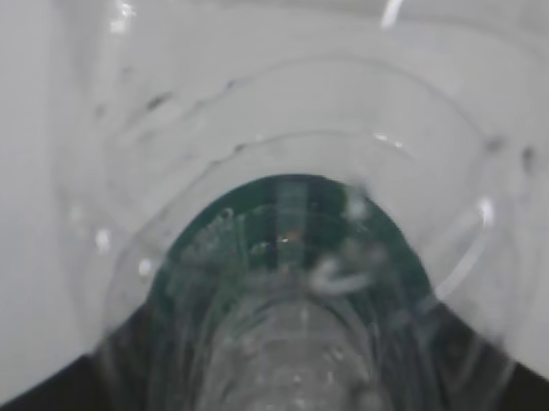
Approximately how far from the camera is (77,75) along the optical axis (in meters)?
0.301

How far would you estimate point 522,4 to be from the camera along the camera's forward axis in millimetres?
329

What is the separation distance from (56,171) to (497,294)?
200 millimetres

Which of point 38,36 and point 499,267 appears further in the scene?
point 38,36

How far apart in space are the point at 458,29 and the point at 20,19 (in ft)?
0.985

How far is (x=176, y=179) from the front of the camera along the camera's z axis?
0.247m

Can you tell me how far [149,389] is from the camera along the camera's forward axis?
74 mm

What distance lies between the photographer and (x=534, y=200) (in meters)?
0.227

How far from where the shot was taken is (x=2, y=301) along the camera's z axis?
19.3 cm

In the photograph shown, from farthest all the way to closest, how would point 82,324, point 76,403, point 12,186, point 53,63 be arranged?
1. point 53,63
2. point 12,186
3. point 82,324
4. point 76,403

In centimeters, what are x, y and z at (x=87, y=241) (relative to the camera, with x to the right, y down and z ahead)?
(-7.7, 1.5, 21.3)

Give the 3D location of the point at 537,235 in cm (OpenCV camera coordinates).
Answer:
(11.0, 1.2, 21.2)

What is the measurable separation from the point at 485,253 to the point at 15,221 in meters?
0.196

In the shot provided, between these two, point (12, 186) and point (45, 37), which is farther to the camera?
point (45, 37)

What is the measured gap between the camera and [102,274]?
20.1 centimetres

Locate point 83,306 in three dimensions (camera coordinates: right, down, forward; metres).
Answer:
(-0.070, 0.037, 0.191)

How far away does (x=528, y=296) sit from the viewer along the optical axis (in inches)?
7.54

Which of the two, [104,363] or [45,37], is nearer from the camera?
[104,363]

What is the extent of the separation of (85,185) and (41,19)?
6.61 inches

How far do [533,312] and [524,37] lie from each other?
0.231 meters

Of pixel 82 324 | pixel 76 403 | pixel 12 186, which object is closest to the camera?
pixel 76 403

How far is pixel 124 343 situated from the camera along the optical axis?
8.4 cm
